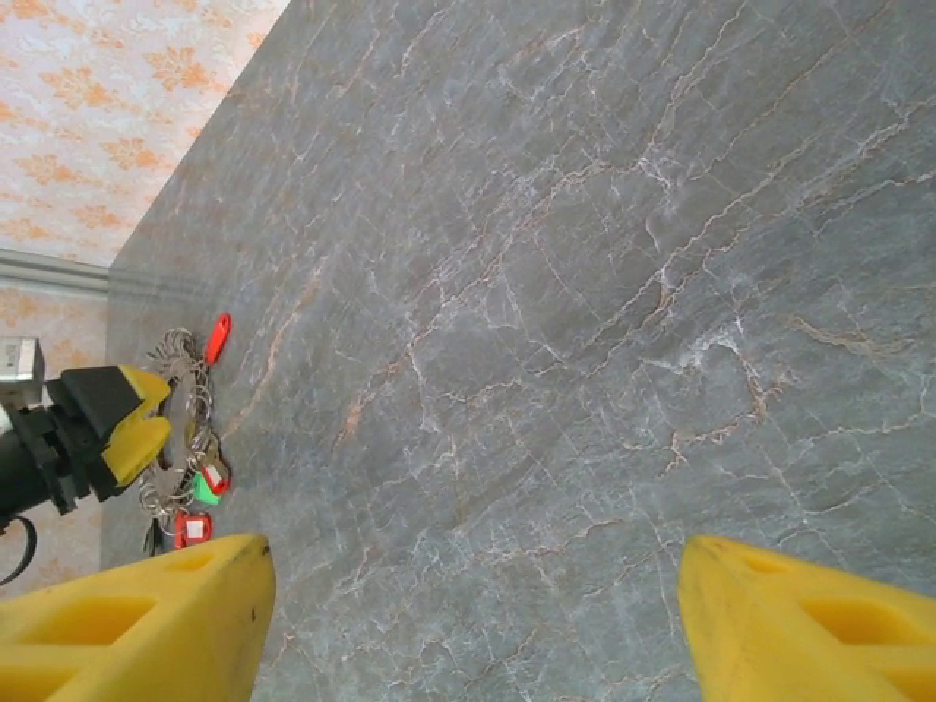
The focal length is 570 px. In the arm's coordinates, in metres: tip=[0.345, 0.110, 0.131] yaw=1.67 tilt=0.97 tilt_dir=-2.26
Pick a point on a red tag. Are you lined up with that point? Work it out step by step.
Red tag: pixel (220, 335)
Where the gripper would land, going straight down: (752, 505)
Offset right in the image ≈ -0.406 m
Offset up in the image ≈ 0.108 m
Image right, in the arm's axes = (cos(yaw), sin(yaw)) = (cos(1.67), sin(1.67)) = (-0.099, 0.995)
Image up, in the arm's axes = (-sin(yaw), cos(yaw)) = (-0.995, -0.099)
Move = offset right · image right + offset up · image up = -0.406 · (-0.099, 0.995) + 0.108 · (-0.995, -0.099) = (-0.067, -0.415) m
Target = tip + move = (0.345, 0.110) + (-0.067, -0.415) = (0.278, -0.305) m
Length of the move = √((-0.067)² + (-0.415)²) = 0.420 m
Lined up (within 0.02 m)? 0.420 ≥ 0.02, so no
